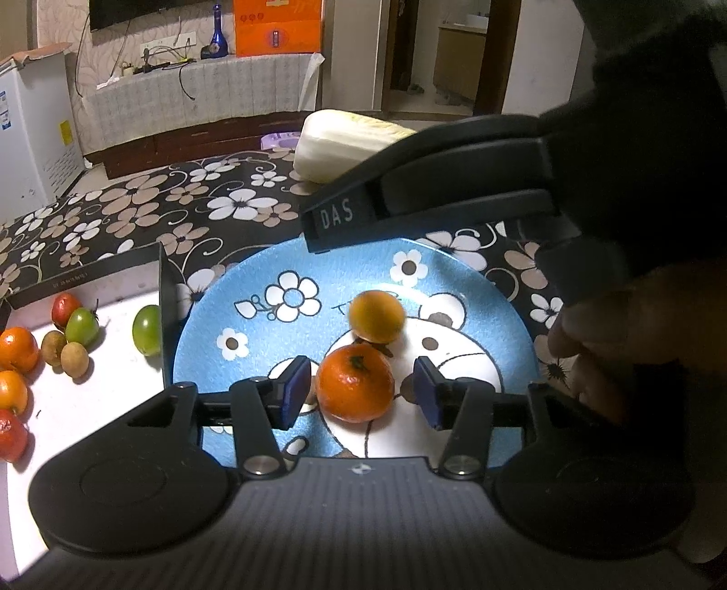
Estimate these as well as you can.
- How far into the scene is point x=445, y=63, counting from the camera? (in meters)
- 2.75 m
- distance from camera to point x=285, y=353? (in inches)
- 8 in
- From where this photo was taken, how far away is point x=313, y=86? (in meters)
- 1.43 m
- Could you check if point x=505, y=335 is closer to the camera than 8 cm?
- nope
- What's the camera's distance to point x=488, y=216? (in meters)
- 0.06 m
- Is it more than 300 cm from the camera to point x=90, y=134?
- nope
